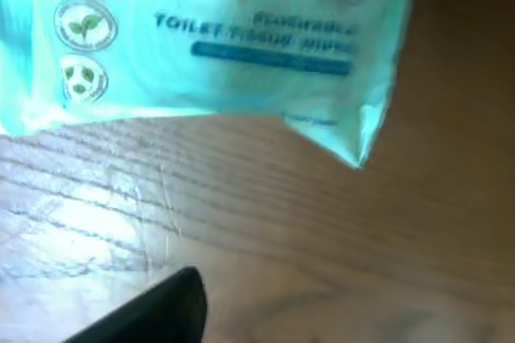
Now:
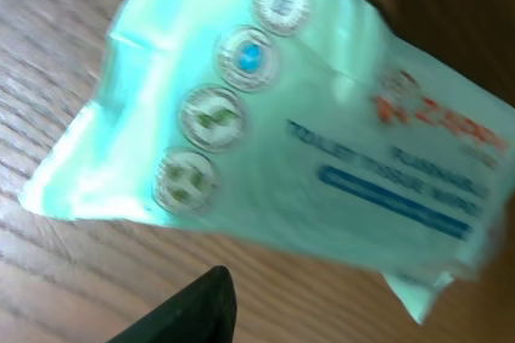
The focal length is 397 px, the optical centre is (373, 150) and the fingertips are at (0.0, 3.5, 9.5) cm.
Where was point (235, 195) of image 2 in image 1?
[123, 80]
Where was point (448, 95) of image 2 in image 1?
out of view
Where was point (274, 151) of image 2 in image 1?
[145, 39]
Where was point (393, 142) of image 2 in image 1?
[254, 8]
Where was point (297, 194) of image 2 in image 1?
[177, 70]
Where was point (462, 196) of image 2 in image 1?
[332, 38]
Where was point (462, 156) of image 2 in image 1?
[324, 3]
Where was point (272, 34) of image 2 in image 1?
out of view
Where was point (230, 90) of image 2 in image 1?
out of view
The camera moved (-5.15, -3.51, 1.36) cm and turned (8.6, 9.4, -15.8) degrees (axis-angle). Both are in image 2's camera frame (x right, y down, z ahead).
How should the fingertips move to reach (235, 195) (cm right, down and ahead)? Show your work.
Same point in image 1: (123, 80)
Lens distortion: small
With the camera's turn undone = (123, 80) rotated by (-8.6, -9.4, 15.8) degrees = (56, 54)
Shift in x = 56 - 235 = -179 px
Pixels from centre = 56 - 373 = -317 px
Depth = (focal length * move right - pixels from centre * move ahead) / shift = (397 * (-5.15) - (-317) * 1.36) / (-179) = (-2044.55 - (-431.12)) / (-179) = -1613.43 / (-179) = 9.0 cm
Right of the camera = (x - centre x) * depth / focal length = (235 - 373) * 9.0 / 397 = -3.1 cm
Down from the camera = (y - centre y) * depth / focal length = (195 - 150) * 9.0 / 397 = 1.0 cm
Offset = (right, down, depth) - fingertips = (-3.1, 1.0, 9.0) - (0.0, 3.5, 9.5) = (-3.1, -2.5, -0.5) cm
If I closed now, would that point be between the fingertips? no
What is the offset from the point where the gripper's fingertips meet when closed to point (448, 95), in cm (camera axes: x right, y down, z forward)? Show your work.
Same point in image 1: out of view, so can't triangulate
Depth by eye ≈ 11.4 cm
Right of the camera = (x - centre x) * depth / focal length = (448 - 373) * 11.4 / 397 = 2.2 cm
Down from the camera = (y - centre y) * depth / focal length = (95 - 150) * 11.4 / 397 = -1.6 cm
Offset = (right, down, depth) - fingertips = (2.2, -1.6, 11.4) - (0.0, 3.5, 9.5) = (2.2, -5.1, 1.9) cm
If I closed now, would that point be between the fingertips? no
